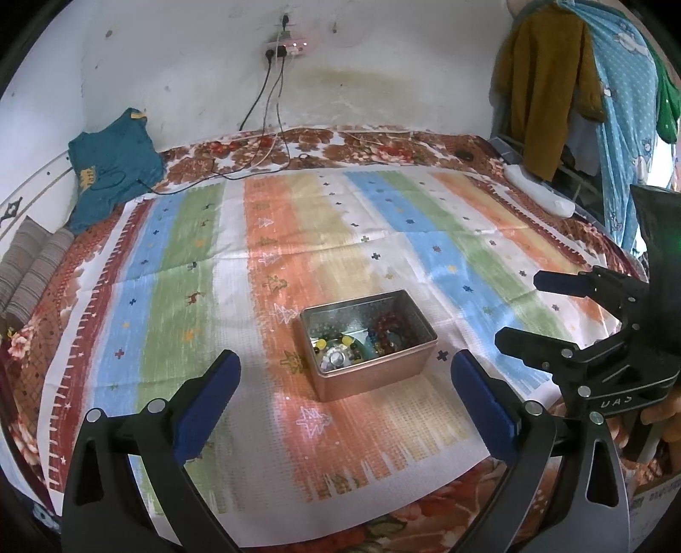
**Question:** how far away is the surface at (349, 390) from the camera in this shot
A) 0.27 metres B) 0.09 metres C) 0.16 metres D) 0.05 metres
**Answer:** A)

**Question:** distance from the surface at (153, 246) to the surface at (417, 460)?
A) 1.16 metres B) 0.61 metres C) 0.32 metres D) 2.22 metres
**Answer:** B)

**Question:** Tell me how much more distant the surface at (153, 246) is than the surface at (154, 308).
A) 0.05 metres B) 0.11 metres C) 0.03 metres
**Answer:** B)

**Question:** If you measured from the camera, would the surface at (309, 263) or the surface at (417, 460) be closer?
A) the surface at (309, 263) B) the surface at (417, 460)
**Answer:** B)

**Question:** Give the depth of the surface at (241, 218) relative to the camera.
A) 1.16 metres B) 5.15 metres C) 0.55 metres D) 2.45 metres
**Answer:** C)

**Question:** Tell me how far it is between the surface at (349, 390) and the surface at (241, 218).
A) 0.87 metres B) 0.45 metres C) 3.24 metres D) 1.68 metres
**Answer:** B)

